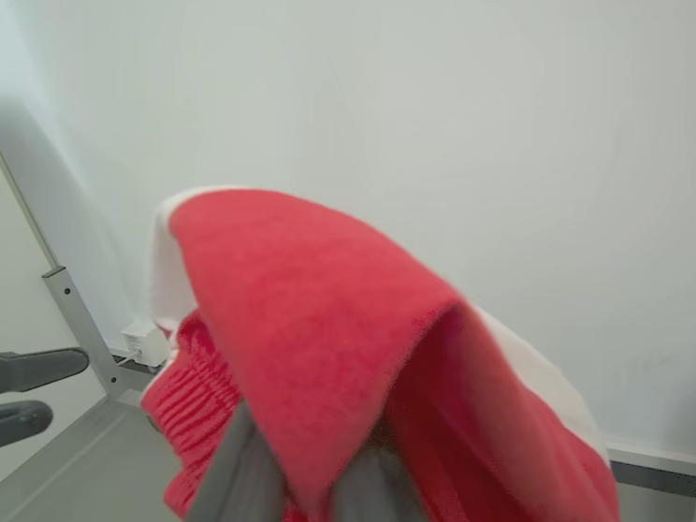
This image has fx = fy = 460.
Question: farther from camera: the spot at (11, 23) than the spot at (507, 142)? (yes/no)
Answer: yes

Question: Quick check: how far is the spot at (447, 25) from the spot at (507, 142), in cm? Leave out the unit.
Answer: 13.8

Question: Roughly how far is the spot at (132, 14) from the spot at (11, 23) in the actual scene, in cm? Leave out the unit.
Answer: 23.5

Question: From where the camera is, is the spot at (447, 25) the more distant one compared to the spot at (5, 222)? (yes/no)
Answer: no

